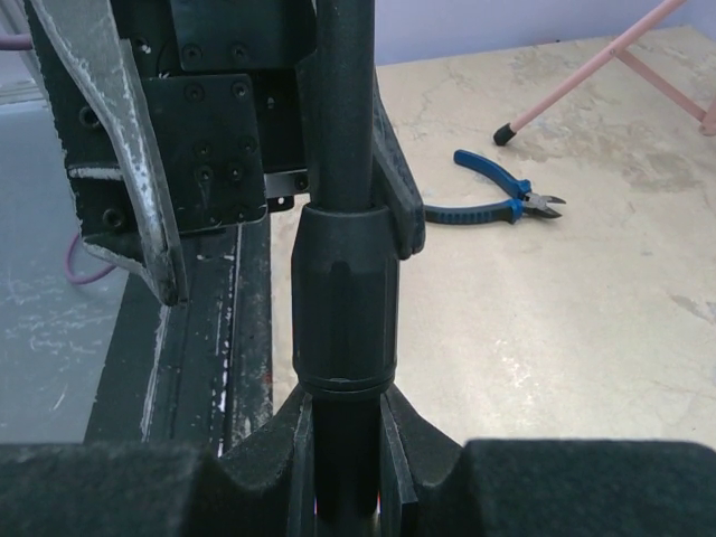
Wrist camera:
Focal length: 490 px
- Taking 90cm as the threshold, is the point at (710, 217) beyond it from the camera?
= no
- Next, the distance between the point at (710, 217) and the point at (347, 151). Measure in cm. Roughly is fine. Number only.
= 54
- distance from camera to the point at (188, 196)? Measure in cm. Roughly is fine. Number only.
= 16
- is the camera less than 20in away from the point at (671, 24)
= no
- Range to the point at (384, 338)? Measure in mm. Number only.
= 109
